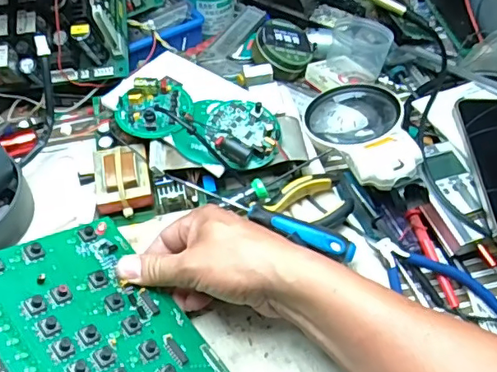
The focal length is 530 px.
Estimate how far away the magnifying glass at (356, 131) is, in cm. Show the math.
Edge pixels: (311, 140), (415, 140)
Actual span across the view ≈ 10.1 cm
Span in the image = 415 - 311 = 104 px
Depth = focal length × actual span / span in the image = 530 × 10.1 / 104 = 51.5 cm
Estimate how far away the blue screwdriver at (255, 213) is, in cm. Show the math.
Edge pixels: (170, 175), (355, 254)
Actual span across the view ≈ 17.0 cm
Span in the image = √((355 - 170)² + (254 - 175)²) = 201 px
Depth = focal length × actual span / span in the image = 530 × 17.0 / 201 = 44.8 cm
